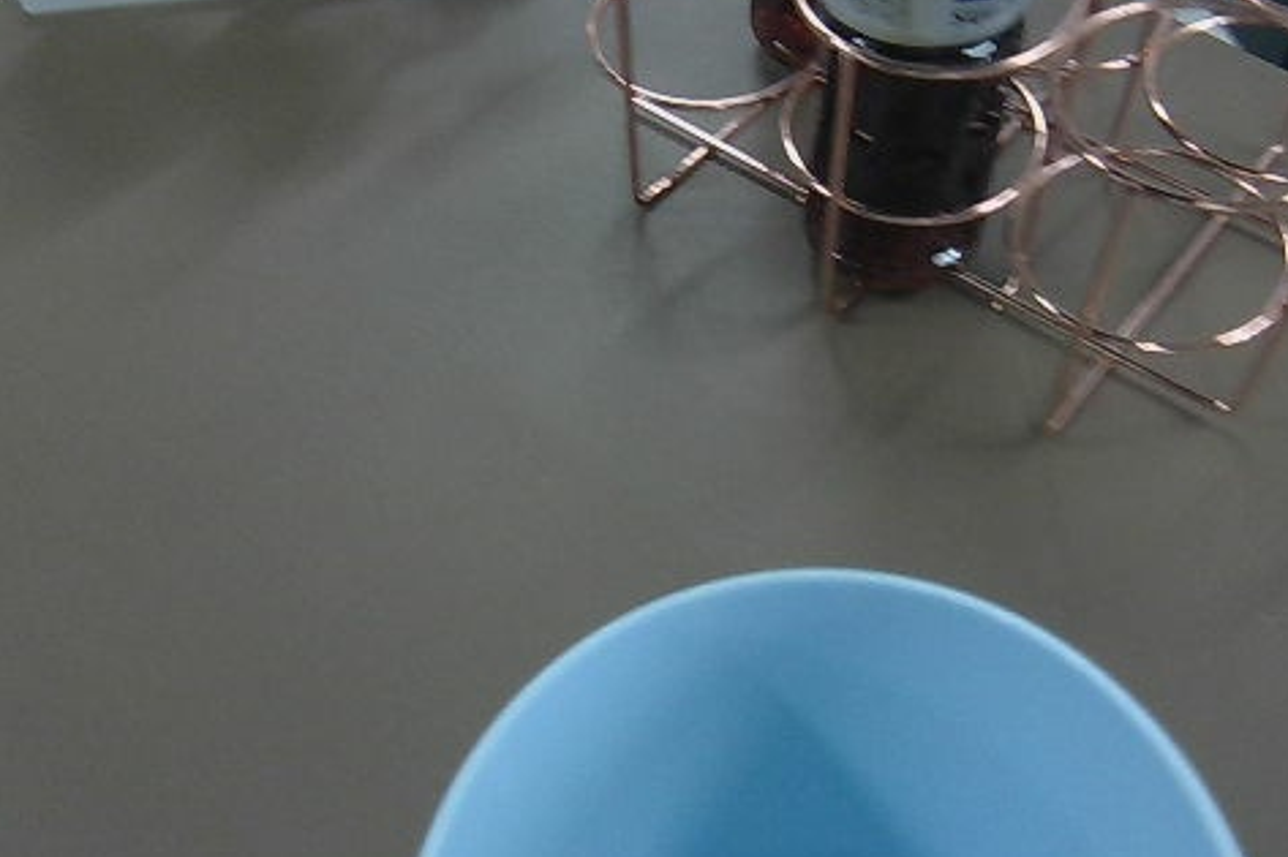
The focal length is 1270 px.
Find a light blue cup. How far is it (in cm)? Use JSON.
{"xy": [788, 725], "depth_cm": 16.3}
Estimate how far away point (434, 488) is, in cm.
40.6
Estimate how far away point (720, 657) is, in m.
0.154
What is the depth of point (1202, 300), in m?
0.443
